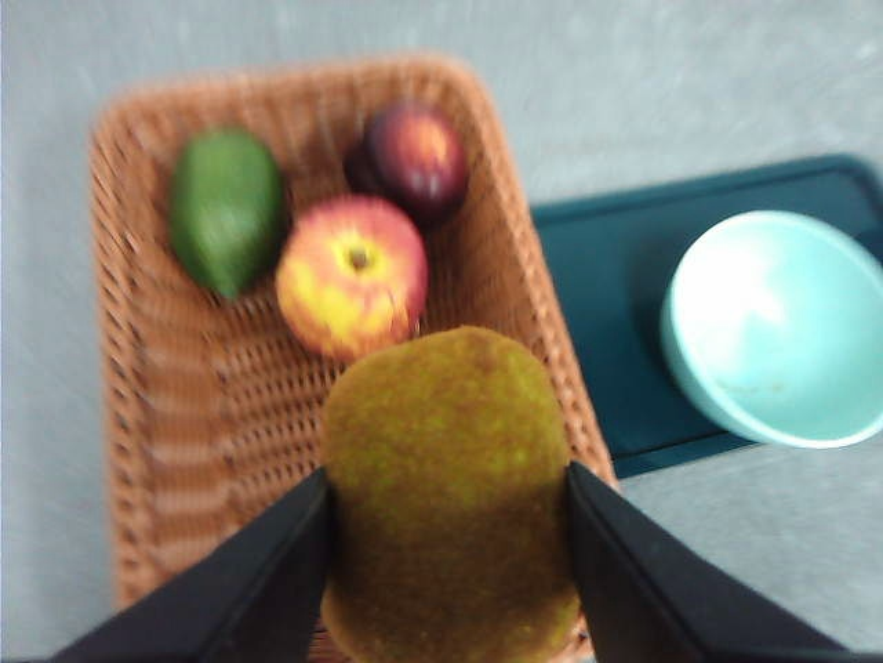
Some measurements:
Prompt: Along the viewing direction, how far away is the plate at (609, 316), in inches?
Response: 14.2

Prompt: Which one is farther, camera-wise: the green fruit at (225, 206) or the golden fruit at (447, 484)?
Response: green fruit

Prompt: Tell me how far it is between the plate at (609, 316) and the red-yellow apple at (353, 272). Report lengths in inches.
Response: 6.4

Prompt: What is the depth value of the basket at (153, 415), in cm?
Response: 26.4

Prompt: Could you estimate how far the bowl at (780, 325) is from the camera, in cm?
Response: 36.0

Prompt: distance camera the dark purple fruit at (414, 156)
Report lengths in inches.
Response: 11.6

